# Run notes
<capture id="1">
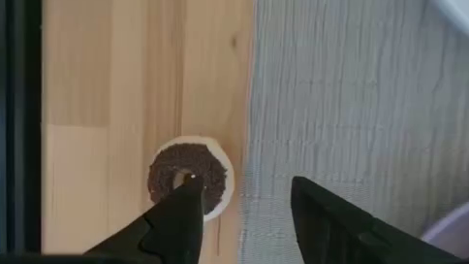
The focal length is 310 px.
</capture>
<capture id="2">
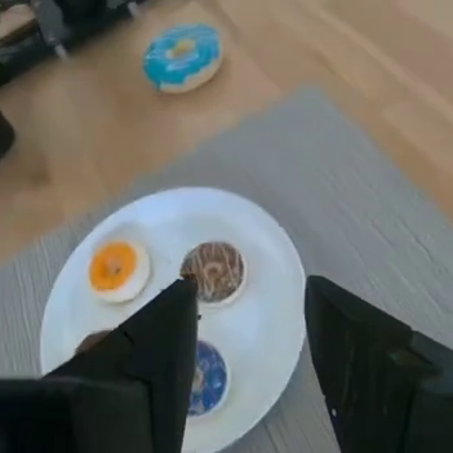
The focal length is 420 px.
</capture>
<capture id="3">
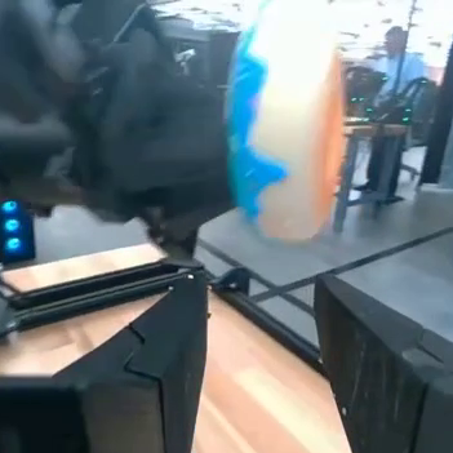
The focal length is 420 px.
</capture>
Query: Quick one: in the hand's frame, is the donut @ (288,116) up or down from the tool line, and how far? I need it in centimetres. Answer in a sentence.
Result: To line the gripper up with the donut @ (288,116) in its own frame, it must move 4.5 cm up.
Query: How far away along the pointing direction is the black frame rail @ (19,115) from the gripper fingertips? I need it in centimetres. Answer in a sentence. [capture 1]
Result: Counting only the direction the gripper points, the black frame rail @ (19,115) is ahead of the jaw tips by 9.2 cm.
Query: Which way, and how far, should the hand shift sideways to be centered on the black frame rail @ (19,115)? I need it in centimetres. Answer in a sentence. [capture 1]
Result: To be in line with the black frame rail @ (19,115), the fingertips should slide 13.8 cm left.
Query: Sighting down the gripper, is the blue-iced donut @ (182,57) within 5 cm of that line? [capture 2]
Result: No
